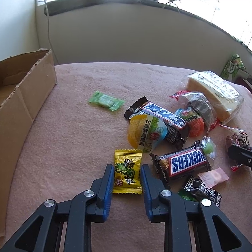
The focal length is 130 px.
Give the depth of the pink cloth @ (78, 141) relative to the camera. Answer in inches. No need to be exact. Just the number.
5
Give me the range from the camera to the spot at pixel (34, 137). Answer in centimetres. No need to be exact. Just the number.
13
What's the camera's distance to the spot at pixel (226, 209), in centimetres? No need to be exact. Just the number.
10
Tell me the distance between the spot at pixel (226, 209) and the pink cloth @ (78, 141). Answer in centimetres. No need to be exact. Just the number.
19
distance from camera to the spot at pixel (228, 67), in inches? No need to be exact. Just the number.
27
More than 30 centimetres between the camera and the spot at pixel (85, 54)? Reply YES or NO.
YES
